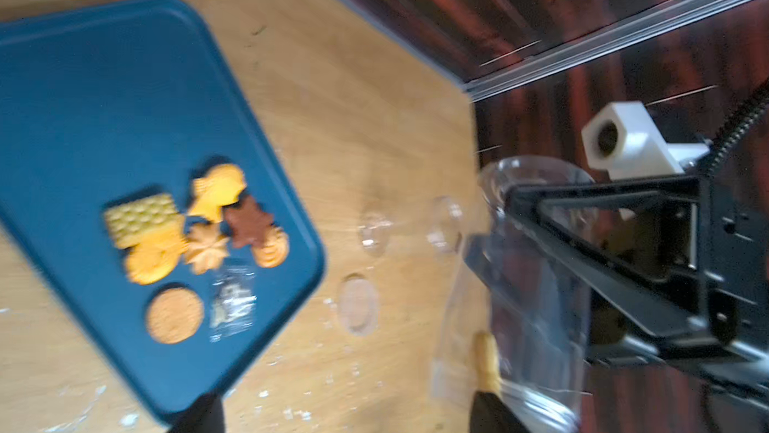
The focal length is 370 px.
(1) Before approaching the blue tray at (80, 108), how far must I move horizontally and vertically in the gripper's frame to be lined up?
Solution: The gripper should go 20.1cm left and 2.0cm up.
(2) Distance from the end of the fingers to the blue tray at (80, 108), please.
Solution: I'd put it at 30.2cm.
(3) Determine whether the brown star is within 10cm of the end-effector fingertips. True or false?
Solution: false
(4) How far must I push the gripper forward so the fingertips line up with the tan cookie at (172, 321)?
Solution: 16.9cm ahead.
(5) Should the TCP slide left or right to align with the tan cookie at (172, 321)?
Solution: Left.
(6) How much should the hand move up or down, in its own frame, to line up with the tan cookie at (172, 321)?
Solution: It's 13.1cm down in the gripper's frame.
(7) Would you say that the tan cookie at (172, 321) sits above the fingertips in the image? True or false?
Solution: True.
